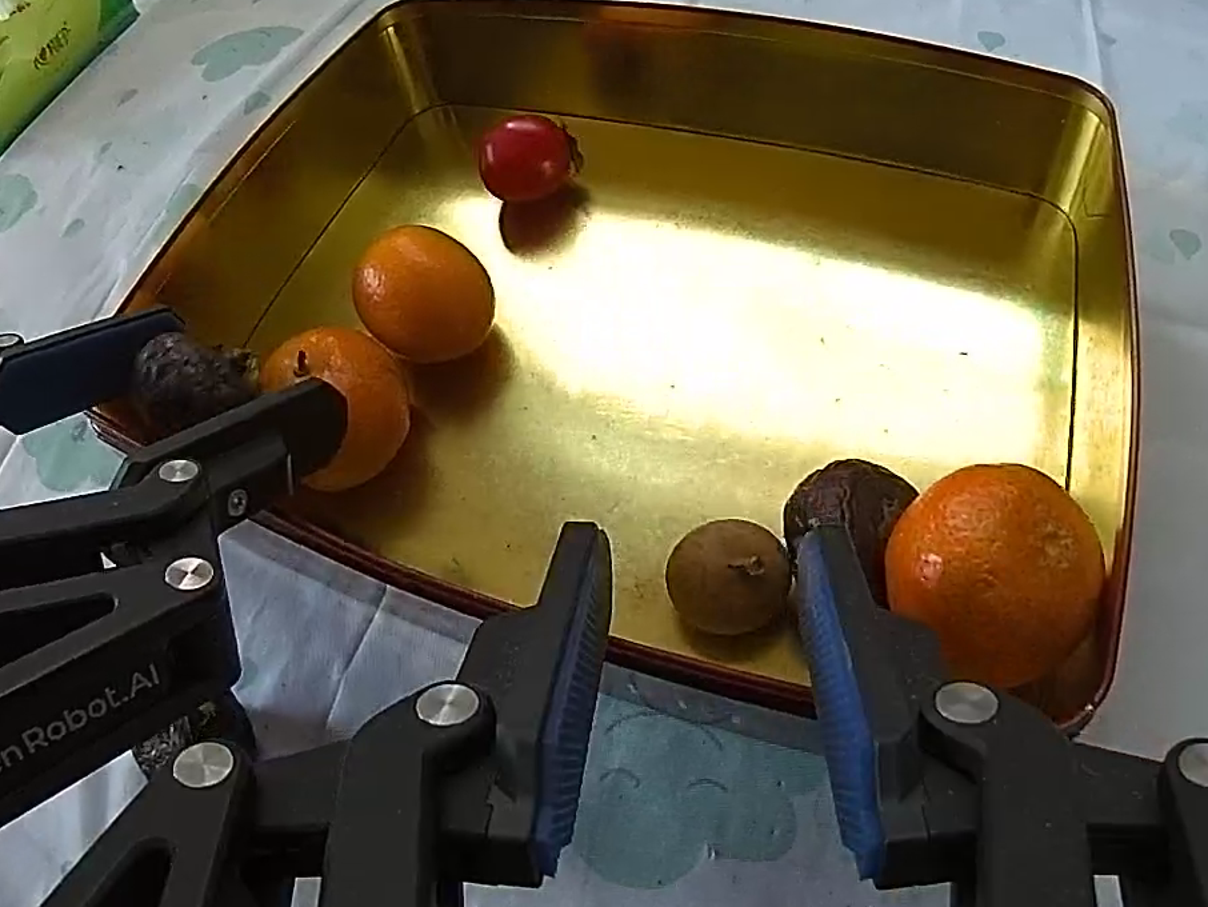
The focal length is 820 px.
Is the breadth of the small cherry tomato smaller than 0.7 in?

No

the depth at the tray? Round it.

Roughly 9 in

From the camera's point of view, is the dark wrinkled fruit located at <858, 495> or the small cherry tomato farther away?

The small cherry tomato

